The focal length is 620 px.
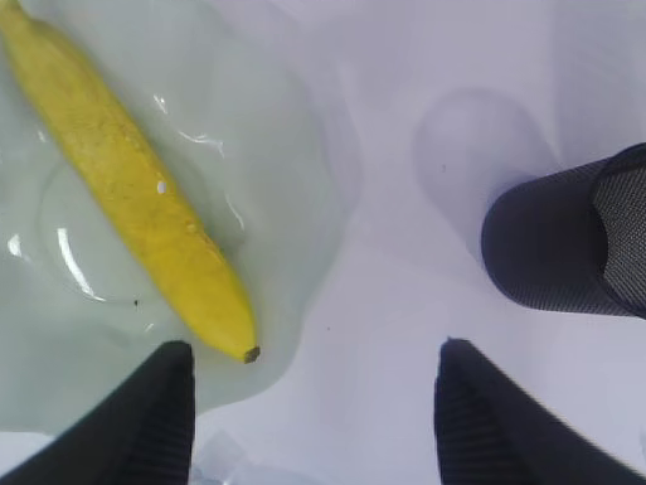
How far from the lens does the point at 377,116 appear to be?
1.217ft

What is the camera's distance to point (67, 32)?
29.8 centimetres

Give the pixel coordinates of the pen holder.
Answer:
[601, 250]

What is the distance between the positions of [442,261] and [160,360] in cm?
28.3

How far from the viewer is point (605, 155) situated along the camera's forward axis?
1.299 feet

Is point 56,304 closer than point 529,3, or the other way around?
point 56,304

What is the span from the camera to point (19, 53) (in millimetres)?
285

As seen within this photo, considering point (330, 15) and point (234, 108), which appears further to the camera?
point (330, 15)

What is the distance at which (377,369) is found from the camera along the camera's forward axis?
0.360m

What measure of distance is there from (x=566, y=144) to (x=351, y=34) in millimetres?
150

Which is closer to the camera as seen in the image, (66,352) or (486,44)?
(66,352)

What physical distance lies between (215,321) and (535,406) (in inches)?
8.73

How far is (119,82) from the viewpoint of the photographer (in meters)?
0.319

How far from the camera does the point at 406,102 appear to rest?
37.5cm

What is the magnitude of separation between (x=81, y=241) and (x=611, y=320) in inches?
12.42

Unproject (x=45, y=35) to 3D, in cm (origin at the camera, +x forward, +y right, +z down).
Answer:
(28.9, -13.1, -9.8)

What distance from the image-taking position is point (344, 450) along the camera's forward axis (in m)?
0.353

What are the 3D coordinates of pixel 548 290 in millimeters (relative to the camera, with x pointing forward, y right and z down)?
(324, 116, 24)
